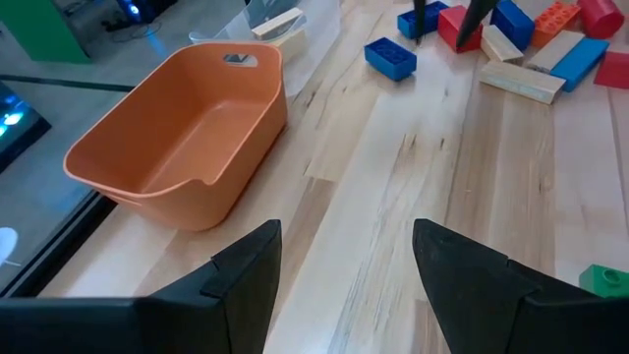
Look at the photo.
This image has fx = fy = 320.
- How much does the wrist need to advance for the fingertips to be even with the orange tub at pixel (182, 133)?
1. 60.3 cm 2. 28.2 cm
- 2
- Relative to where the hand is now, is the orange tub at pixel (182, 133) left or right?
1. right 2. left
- 2
